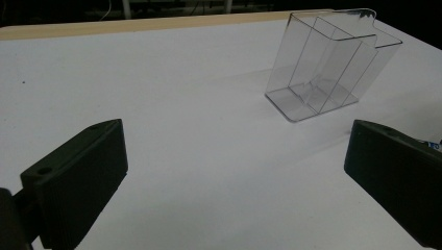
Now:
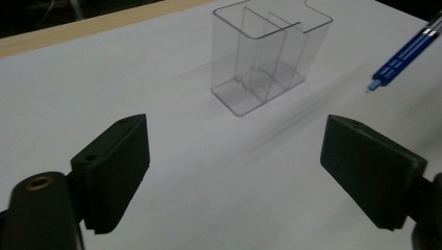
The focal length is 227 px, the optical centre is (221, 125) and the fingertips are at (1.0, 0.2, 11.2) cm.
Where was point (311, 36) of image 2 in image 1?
[379, 55]
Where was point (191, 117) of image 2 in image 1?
[243, 114]
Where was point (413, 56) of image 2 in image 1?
out of view
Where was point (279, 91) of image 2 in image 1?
[333, 106]
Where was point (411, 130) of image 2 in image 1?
out of view
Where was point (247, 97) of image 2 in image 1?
[301, 106]
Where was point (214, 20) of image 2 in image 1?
[289, 21]
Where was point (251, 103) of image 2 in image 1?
[305, 112]
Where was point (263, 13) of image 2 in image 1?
[334, 24]
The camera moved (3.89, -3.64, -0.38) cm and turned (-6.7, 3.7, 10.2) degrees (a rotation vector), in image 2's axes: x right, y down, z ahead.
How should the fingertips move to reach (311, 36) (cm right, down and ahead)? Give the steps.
Same point in image 1: (379, 55)
Lens distortion: small
Without the rotation = (379, 55) rotated by (6.7, -3.7, -10.2) degrees = (348, 2)
Parallax in x = 348 - 311 = 37 px
Pixels from centre = 348 - 221 = 127 px
Depth = (focal length · move right - pixels from centre · move ahead) / parallax = (227 · 3.89 - 127 · (-0.38)) / 37 = (883.03 - (-48.26)) / 37 = 931.29 / 37 = 25.2 cm
Right of the camera = (x - centre x) · depth / focal length = (311 - 221) · 25.2 / 227 = 10.0 cm
Down from the camera = (y - centre y) · depth / focal length = (36 - 125) · 25.2 / 227 = -9.9 cm
From the fingertips = (right, down, depth) - fingertips = (10.0, -9.9, 25.2) - (1.0, 0.2, 11.2) = (9.0, -10.1, 14.0) cm
Between the fingers? no
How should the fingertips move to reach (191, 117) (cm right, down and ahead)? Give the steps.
Same point in image 1: (243, 114)
Lens distortion: small
Without the rotation = (243, 114) rotated by (6.7, -3.7, -10.2) degrees = (224, 85)
Parallax in x = 224 - 191 = 33 px
Pixels from centre = 224 - 221 = 3 px
Depth = (focal length · move right - pixels from centre · move ahead) / parallax = (227 · 3.89 - 3 · (-0.38)) / 33 = (883.03 - (-1.14)) / 33 = 884.17 / 33 = 26.8 cm
Right of the camera = (x - centre x) · depth / focal length = (191 - 221) · 26.8 / 227 = -3.5 cm
Down from the camera = (y - centre y) · depth / focal length = (117 - 125) · 26.8 / 227 = -0.9 cm
From the fingertips = (right, down, depth) - fingertips = (-3.5, -0.9, 26.8) - (1.0, 0.2, 11.2) = (-4.5, -1.1, 15.6) cm
Between the fingers? no
